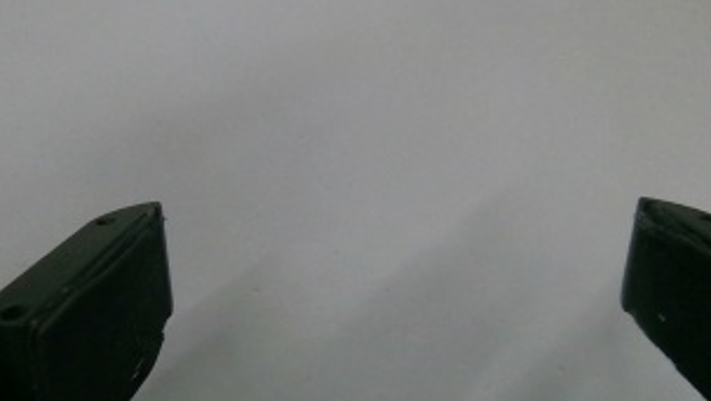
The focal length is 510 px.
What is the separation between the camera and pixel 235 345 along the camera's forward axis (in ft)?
0.379

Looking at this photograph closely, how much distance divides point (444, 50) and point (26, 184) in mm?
129

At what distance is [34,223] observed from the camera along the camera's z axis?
0.127m

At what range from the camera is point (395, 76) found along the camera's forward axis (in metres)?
0.159

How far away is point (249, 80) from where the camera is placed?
0.154 metres

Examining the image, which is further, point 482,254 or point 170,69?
point 170,69

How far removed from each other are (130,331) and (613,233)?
0.391 feet

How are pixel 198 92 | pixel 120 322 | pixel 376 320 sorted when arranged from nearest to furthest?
pixel 120 322 < pixel 376 320 < pixel 198 92

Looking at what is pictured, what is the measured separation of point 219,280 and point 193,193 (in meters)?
0.026

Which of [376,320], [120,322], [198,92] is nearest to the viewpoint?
[120,322]

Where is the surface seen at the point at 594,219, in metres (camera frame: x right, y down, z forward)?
(0.064, 0.005, 0.138)

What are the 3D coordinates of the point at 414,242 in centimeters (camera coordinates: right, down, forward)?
(1.5, 1.1, 13.1)

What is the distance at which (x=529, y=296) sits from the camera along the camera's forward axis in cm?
12.6

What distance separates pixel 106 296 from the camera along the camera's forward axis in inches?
2.69

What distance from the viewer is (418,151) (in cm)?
14.5

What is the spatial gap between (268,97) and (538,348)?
0.328 ft

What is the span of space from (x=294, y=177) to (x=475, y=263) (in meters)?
0.053

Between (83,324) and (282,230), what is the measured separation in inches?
2.73

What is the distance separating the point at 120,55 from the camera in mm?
156

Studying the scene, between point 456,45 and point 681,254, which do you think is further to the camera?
point 456,45

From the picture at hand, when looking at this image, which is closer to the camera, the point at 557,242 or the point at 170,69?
the point at 557,242

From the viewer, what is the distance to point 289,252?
5.03 inches

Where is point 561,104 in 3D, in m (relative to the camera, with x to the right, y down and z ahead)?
(0.063, -0.030, 0.157)
